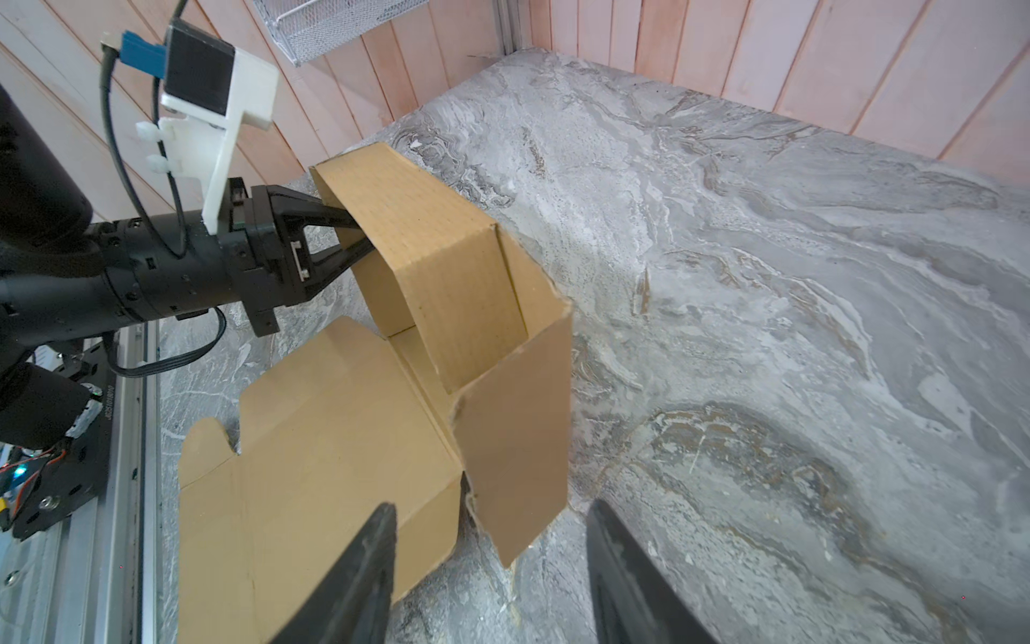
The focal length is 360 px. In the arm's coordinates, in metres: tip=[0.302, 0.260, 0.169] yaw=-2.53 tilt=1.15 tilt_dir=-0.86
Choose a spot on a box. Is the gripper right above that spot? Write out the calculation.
Box: at (370, 419)
Where the gripper would land: (542, 575)
Error right in the image ~ -0.117 m
Error up in the image ~ 0.092 m
Image right, in the arm's axes = (cos(yaw), sin(yaw)) = (cos(-2.53), sin(-2.53)) = (-0.819, -0.574)
Image up, in the arm's axes = (-sin(yaw), cos(yaw)) = (0.574, -0.819)
Move = error right * image right + error up * image up = -0.117 * (-0.819, -0.574) + 0.092 * (0.574, -0.819) = (0.149, -0.008) m
Target = tip + move = (0.302, 0.260) + (0.149, -0.008) = (0.451, 0.252) m
Length of the move = sqrt(0.149**2 + (-0.008)**2) = 0.149 m
Lined up (within 0.02 m)? 0.149 >= 0.02, so no
